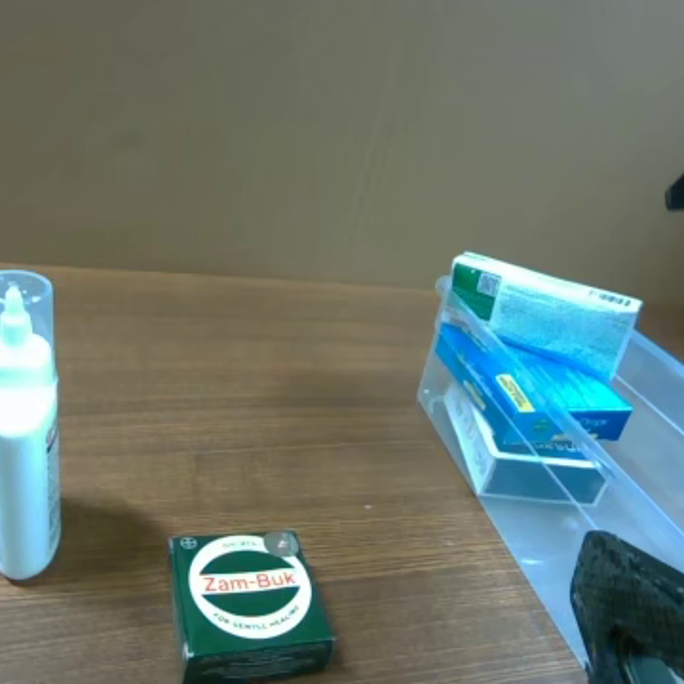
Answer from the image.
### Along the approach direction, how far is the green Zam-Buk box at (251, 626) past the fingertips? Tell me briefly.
The approach-axis offset between the TCP and the green Zam-Buk box at (251, 626) is 0.110 m.

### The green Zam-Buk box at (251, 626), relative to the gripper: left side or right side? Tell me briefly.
Relative to my fingers, the green Zam-Buk box at (251, 626) is on my left.

